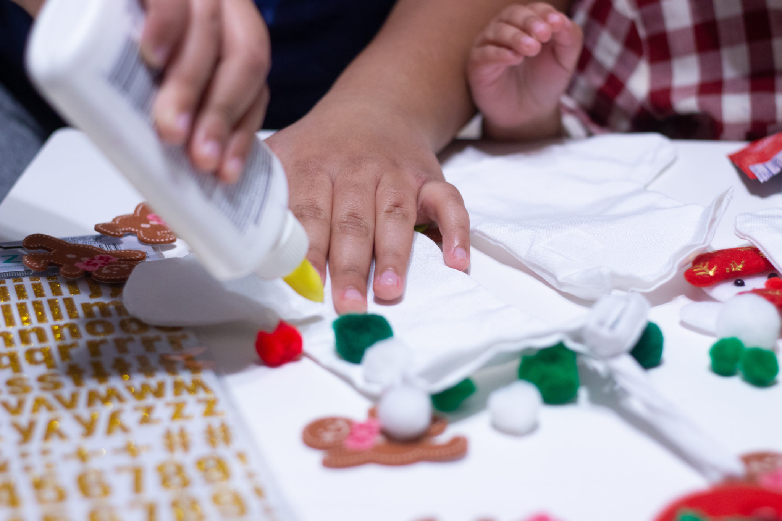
### Judging from the image, how far is the green pom pom at (552, 373) from the white plastic clip at (615, 324)?
a) 45 mm
b) 14 mm
c) 79 mm
d) 25 mm
d

### What distance is the white plastic clip from the camera at?
a) 292 mm
b) 1035 mm
c) 445 mm
d) 679 mm
a

### Compute the depth of the green pom pom at (552, 373) in camera coordinates.
a) 291 mm
b) 174 mm
a

### Identify the one closer to the camera: the point at (317, 243) or the point at (459, 341).
a) the point at (317, 243)
b) the point at (459, 341)
b

### How far apart are the white pom pom at (515, 408) and the brown felt craft shape at (382, 446) in real space, point to point?
a) 42 mm
b) 19 mm
c) 9 mm
d) 4 mm
a

